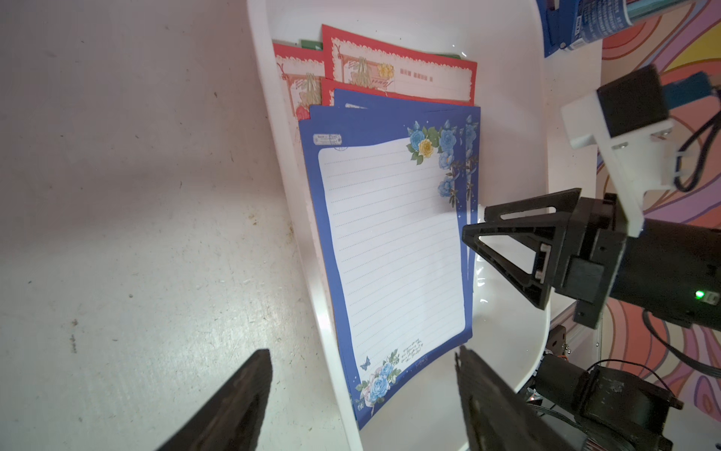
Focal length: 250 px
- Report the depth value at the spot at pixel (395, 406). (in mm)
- 241 mm
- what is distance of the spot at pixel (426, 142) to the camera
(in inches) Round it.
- 10 in
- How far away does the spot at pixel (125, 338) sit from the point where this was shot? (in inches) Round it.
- 6 in
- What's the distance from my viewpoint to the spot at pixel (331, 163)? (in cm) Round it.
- 20 cm
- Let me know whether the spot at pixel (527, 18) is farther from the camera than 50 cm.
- no
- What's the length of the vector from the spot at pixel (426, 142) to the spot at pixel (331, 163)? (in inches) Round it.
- 4 in
